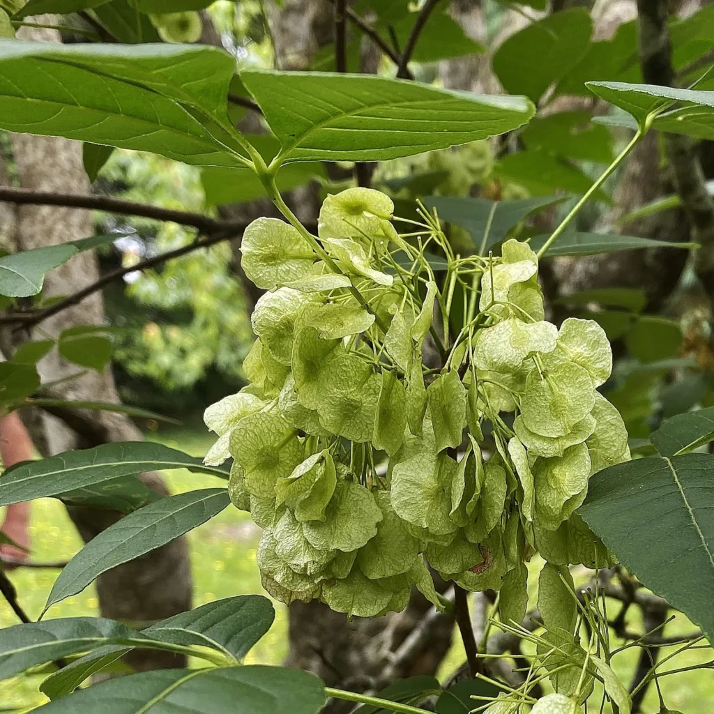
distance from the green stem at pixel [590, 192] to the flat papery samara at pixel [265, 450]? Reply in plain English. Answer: Roughly 13.3 centimetres.
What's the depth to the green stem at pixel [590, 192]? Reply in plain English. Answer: The green stem at pixel [590, 192] sits about 34.2 centimetres away.
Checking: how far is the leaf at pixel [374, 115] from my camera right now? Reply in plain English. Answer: 26.0 centimetres, roughly.
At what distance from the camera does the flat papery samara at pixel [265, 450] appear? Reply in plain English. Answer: Roughly 29.3 centimetres from the viewpoint.
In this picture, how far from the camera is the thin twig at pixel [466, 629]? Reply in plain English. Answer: Maybe 33.0 centimetres.
